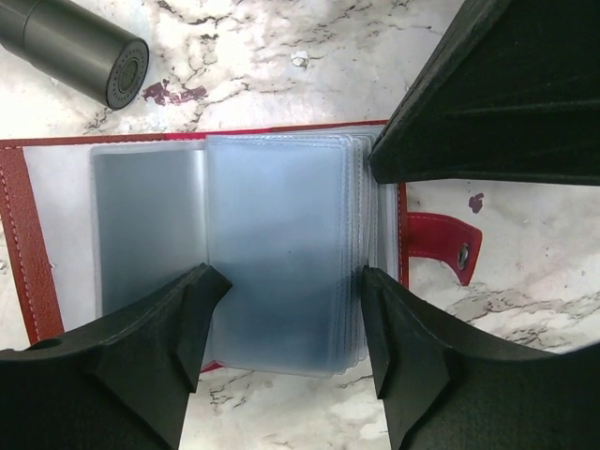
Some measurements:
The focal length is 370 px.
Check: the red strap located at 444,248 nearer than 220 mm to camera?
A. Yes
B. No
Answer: A
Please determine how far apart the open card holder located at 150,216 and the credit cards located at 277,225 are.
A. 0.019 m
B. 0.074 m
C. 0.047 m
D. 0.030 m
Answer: C
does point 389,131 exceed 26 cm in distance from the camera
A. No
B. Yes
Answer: A
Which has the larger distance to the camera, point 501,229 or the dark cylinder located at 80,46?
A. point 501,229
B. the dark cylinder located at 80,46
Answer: A
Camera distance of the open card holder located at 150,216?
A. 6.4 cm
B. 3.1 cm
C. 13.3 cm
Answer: C
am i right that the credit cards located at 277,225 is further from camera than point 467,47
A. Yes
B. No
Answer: A
